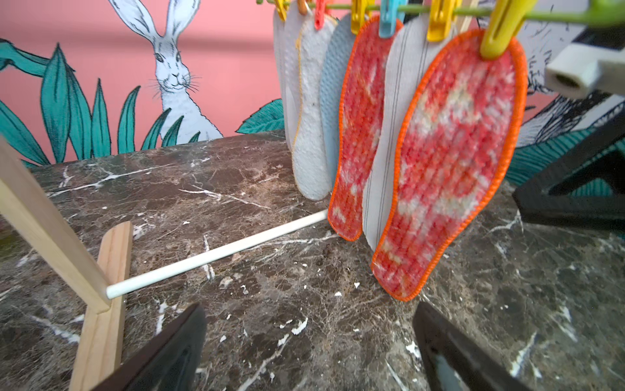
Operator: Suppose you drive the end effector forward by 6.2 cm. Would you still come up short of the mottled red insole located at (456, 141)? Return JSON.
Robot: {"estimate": true}
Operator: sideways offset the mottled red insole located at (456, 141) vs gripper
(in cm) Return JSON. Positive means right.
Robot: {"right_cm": 10.8}
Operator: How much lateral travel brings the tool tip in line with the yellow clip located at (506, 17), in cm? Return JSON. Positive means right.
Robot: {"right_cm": 11.2}
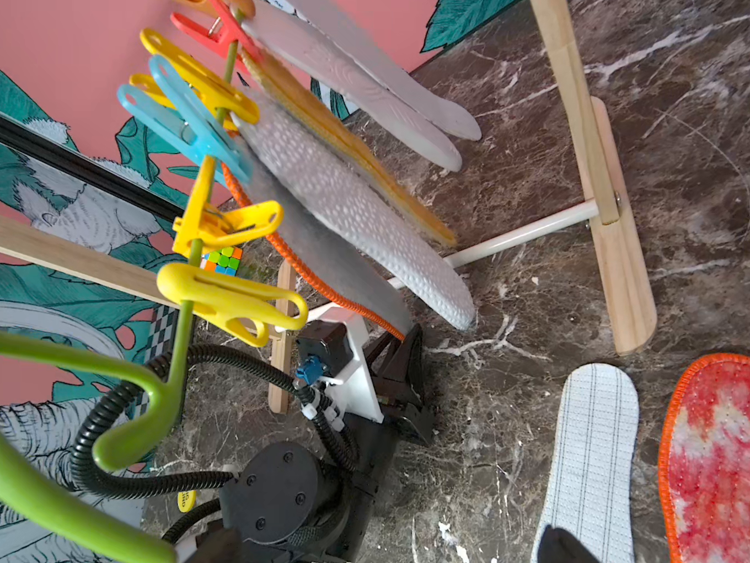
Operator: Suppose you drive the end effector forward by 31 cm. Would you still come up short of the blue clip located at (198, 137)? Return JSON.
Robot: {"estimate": false}
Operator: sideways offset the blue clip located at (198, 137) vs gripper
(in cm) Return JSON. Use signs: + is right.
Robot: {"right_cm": -8.9}
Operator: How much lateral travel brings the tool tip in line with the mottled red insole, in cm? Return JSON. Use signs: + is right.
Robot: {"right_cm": 21.5}
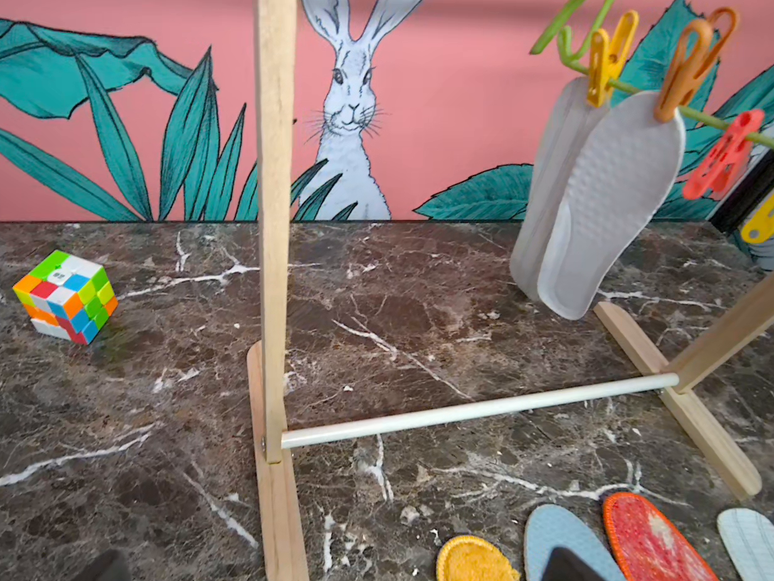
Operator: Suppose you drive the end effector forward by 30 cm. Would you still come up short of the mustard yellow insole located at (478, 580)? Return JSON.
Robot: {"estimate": false}
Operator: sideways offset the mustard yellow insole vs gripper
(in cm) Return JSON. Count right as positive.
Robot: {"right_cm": 10.8}
